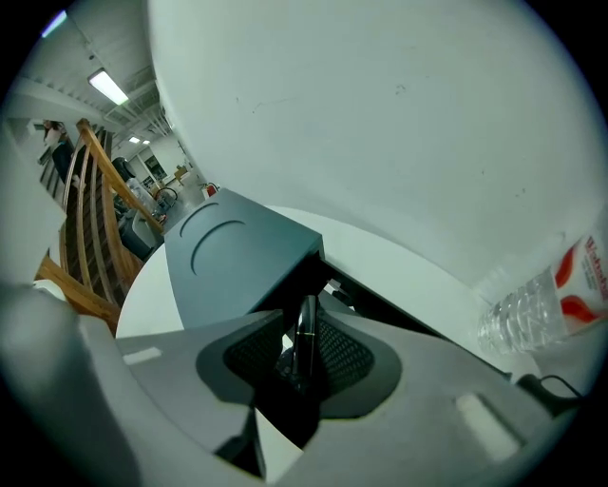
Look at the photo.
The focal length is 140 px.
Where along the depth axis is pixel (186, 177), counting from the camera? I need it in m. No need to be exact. 3.74 m
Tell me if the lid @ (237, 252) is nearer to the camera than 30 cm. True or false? True
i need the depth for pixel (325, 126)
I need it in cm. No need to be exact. 15 cm
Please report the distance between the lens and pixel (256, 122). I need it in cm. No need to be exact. 23 cm
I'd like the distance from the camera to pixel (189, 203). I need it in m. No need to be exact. 2.47 m
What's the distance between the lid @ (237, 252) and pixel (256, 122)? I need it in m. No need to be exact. 0.27 m
